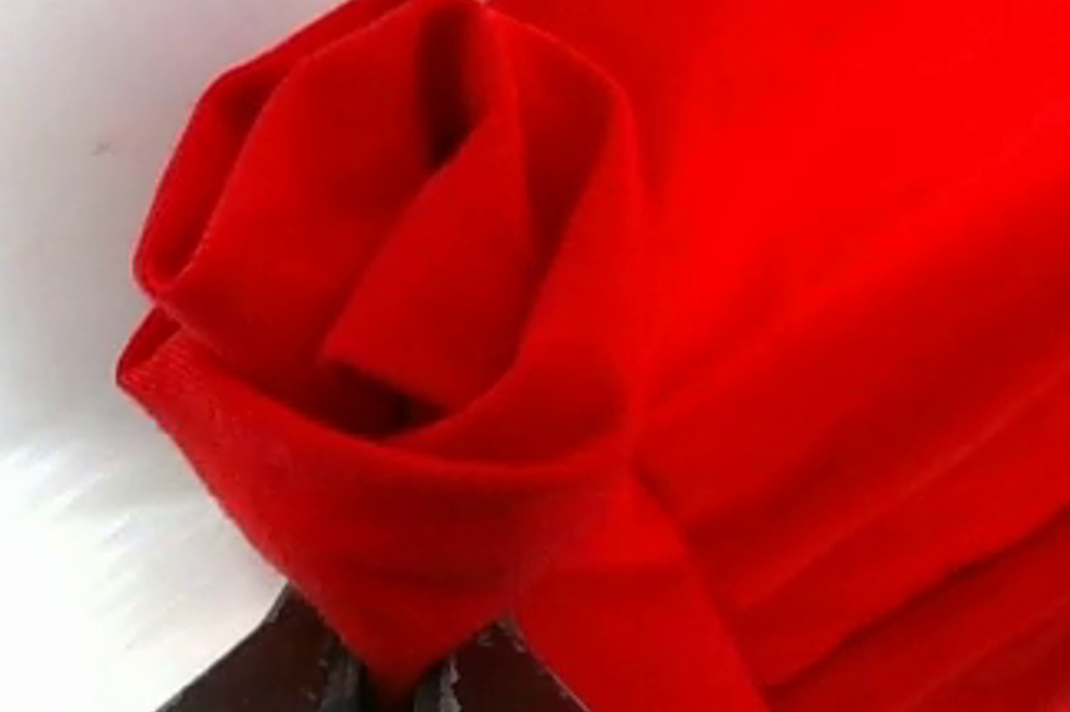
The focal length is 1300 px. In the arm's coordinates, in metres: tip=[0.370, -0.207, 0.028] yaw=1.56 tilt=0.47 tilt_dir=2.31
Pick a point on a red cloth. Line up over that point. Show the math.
Red cloth: pixel (932, 303)
Spot straight below the gripper: (374, 471)
Error right in the image ≈ 0.074 m
Error up in the image ≈ 0.016 m
Image right, in the arm's axes = (cos(yaw), sin(yaw)) = (cos(1.56), sin(1.56)) = (0.011, 1.000)
Image up, in the arm's axes = (-sin(yaw), cos(yaw)) = (-1.000, 0.011)
Move = error right × image right + error up × image up = 0.074 × (0.011, 1.000) + 0.016 × (-1.000, 0.011) = (-0.015, 0.074) m
Target = tip + move = (0.370, -0.207) + (-0.015, 0.074) = (0.355, -0.133) m
Length of the move = √((-0.015)² + 0.074²) = 0.076 m
Already lined up (within 0.02 m)? 0.076 ≥ 0.02, so no
